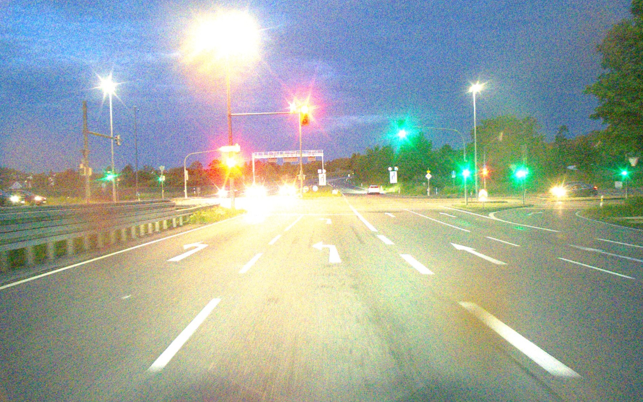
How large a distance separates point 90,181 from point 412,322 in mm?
42838

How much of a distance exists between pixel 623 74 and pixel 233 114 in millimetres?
24182

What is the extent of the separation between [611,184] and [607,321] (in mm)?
73305

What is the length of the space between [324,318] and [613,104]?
1348 inches

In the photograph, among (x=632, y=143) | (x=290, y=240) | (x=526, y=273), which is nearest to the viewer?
(x=526, y=273)

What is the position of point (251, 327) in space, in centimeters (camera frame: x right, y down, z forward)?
(-81, 139, 662)

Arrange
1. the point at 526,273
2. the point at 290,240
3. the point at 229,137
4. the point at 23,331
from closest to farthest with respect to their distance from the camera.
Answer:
the point at 23,331 < the point at 526,273 < the point at 290,240 < the point at 229,137

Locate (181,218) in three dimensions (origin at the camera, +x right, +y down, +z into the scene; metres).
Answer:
(-6.23, 0.73, 25.46)

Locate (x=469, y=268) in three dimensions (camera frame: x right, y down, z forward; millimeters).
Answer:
(3034, 1303, 11619)

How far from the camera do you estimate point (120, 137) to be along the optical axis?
53.2 m

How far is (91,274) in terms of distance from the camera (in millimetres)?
10563

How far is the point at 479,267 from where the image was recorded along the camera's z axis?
1188 centimetres

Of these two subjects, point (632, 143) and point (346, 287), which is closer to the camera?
point (346, 287)

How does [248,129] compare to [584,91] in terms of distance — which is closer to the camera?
[584,91]

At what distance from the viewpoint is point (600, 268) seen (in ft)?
38.5

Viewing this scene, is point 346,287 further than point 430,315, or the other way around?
point 346,287

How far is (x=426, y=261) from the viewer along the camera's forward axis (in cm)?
1272

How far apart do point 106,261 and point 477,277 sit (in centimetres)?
781

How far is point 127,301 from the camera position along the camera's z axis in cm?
792

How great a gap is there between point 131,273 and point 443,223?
18.0 meters

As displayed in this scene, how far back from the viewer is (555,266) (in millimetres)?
11940

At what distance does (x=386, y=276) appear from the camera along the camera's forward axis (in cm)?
1047

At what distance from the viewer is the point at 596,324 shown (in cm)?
671
